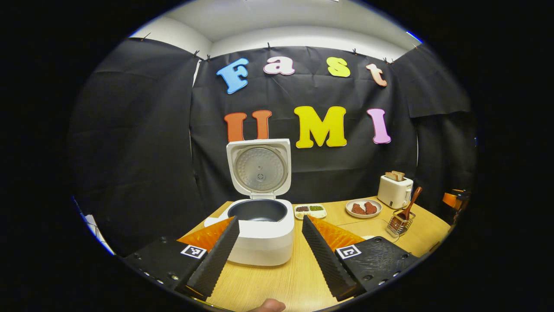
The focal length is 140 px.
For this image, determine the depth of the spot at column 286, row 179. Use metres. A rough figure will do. approx. 0.49 m
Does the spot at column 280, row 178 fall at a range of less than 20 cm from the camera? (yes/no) no
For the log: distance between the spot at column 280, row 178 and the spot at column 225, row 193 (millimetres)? approx. 569 mm
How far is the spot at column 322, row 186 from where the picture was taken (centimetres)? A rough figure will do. approx. 84 cm
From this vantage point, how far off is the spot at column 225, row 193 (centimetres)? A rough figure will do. approx. 88 cm
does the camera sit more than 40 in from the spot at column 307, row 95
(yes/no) no
